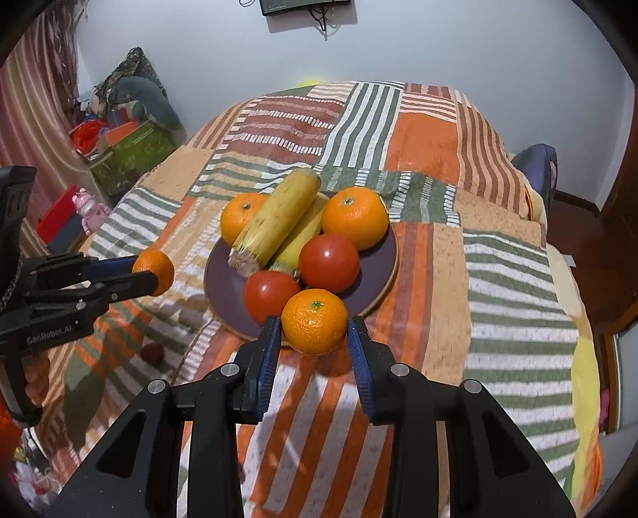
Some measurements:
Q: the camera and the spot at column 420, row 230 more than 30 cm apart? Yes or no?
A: no
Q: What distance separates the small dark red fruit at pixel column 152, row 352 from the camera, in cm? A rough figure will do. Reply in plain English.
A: Looks like 19 cm.
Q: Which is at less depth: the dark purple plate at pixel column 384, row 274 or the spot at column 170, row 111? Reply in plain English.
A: The dark purple plate at pixel column 384, row 274, it seems.
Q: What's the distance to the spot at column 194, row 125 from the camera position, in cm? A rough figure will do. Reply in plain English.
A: Maybe 125 cm.
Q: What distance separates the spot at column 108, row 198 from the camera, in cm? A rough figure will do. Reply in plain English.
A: Looks like 118 cm.
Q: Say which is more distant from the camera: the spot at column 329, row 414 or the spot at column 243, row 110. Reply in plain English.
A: The more distant is the spot at column 243, row 110.
